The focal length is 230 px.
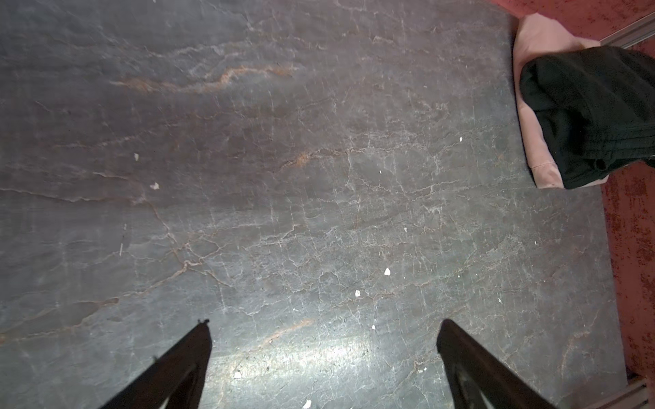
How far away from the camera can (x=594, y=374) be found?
1.438 feet

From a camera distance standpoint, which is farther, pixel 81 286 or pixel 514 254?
pixel 514 254

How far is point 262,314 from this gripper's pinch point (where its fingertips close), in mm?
162

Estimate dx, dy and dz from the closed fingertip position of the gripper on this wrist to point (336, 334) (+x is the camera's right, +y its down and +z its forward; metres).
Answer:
(0.013, 0.087, 0.165)

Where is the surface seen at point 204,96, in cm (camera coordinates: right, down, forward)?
(-12.4, -10.2, 23.6)

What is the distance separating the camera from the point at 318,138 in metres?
0.279

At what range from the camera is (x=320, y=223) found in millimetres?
267

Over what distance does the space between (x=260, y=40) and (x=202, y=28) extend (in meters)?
0.060

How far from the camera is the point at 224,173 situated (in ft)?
0.772

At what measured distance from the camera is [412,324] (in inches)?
11.72

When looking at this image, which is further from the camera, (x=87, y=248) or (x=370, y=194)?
(x=370, y=194)

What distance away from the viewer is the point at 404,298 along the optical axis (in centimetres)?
29.8

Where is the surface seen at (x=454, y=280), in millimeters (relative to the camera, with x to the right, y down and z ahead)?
(188, 105, 334)

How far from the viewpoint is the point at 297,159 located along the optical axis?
26.6 centimetres

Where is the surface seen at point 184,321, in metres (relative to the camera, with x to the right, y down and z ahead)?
(-0.127, 0.100, 0.208)

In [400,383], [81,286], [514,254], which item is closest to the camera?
[81,286]

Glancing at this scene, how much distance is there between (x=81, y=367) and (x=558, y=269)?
679mm

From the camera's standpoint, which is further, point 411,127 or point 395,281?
point 411,127

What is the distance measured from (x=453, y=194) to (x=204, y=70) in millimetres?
362

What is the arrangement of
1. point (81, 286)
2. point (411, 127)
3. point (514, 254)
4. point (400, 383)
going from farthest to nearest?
1. point (514, 254)
2. point (411, 127)
3. point (400, 383)
4. point (81, 286)

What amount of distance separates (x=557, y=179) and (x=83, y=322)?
662 mm

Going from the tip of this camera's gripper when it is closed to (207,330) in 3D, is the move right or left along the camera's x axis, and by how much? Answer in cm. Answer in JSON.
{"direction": "left", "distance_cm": 4.6}

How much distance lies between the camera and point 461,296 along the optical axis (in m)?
0.335

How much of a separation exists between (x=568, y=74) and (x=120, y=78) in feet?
2.003

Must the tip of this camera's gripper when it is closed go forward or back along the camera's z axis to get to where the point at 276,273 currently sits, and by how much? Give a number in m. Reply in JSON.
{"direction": "forward", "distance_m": 0.148}

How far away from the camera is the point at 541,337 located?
0.392 m
